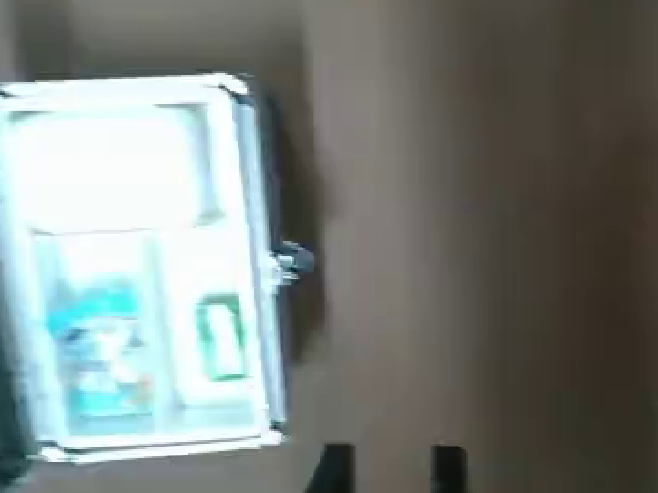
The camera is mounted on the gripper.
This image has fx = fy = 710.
The spot at pixel 516,123 and the spot at pixel 227,55: distance? [centimeters] Use a full sentence. The straight-line distance between the spot at pixel 516,123 and the spot at pixel 227,55 is 23.1 cm.
Compute the depth of the spot at pixel 381,384 in camera coordinates. [centimeters] Use a full sentence. Looking through the camera, the spot at pixel 381,384 is about 61.6 cm away.
Give me the range from the camera to the spot at pixel 516,123. [centimeters] Use a full sentence. In this image, the depth of the spot at pixel 516,123 is roughly 56.0 cm.
The spot at pixel 6,218 and the spot at pixel 227,55: which one is nearer to the camera? Use a full sentence. Checking the spot at pixel 6,218 against the spot at pixel 227,55, the one with less depth is the spot at pixel 6,218.
What's farther from the viewpoint: the spot at pixel 90,31 or the spot at pixel 558,486? Use a full sentence. In this photo, of the spot at pixel 90,31 and the spot at pixel 558,486, the more distant one is the spot at pixel 558,486.
the depth at the spot at pixel 415,154? [centimeters] Use a full sentence. The estimated depth of the spot at pixel 415,154 from the camera is 56.8 cm.
